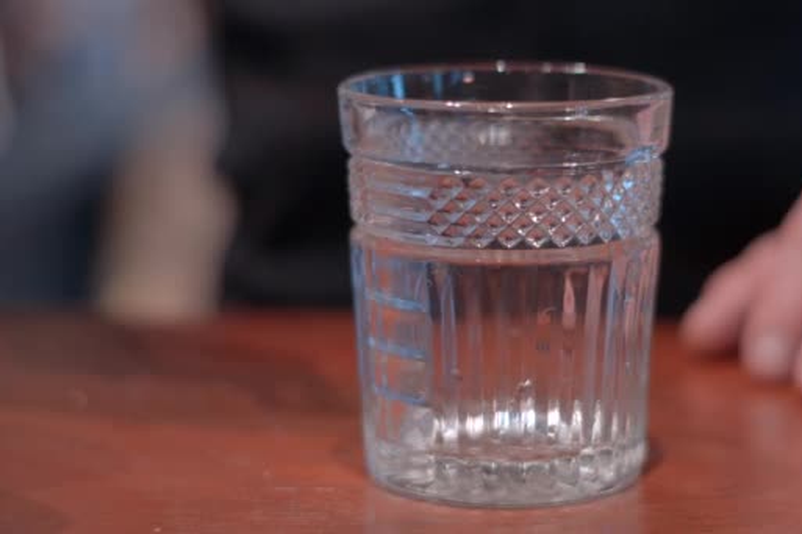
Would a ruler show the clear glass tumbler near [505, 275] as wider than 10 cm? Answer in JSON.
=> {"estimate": false}
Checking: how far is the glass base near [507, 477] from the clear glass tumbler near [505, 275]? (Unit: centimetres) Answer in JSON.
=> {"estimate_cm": 5.1}
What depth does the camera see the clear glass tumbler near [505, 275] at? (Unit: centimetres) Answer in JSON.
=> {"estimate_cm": 52.0}
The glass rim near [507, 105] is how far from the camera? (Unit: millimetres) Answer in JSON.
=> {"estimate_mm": 506}
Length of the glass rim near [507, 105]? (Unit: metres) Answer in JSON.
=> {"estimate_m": 0.087}
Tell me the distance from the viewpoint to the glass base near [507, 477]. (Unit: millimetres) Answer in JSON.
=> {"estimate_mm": 519}
